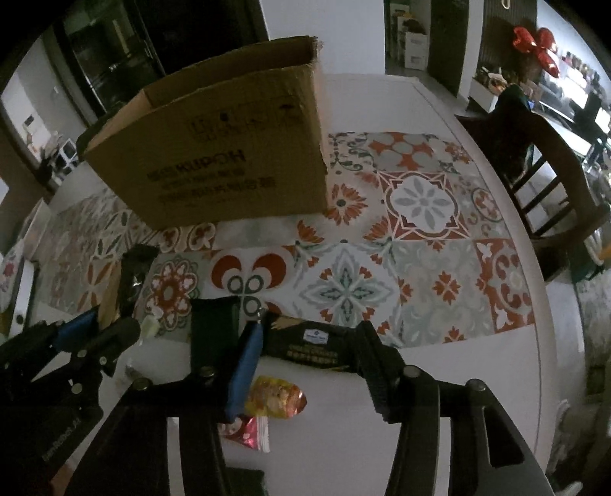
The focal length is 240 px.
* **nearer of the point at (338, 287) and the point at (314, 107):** the point at (314, 107)
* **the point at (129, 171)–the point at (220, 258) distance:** 13.1 cm
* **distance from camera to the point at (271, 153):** 15.9 cm
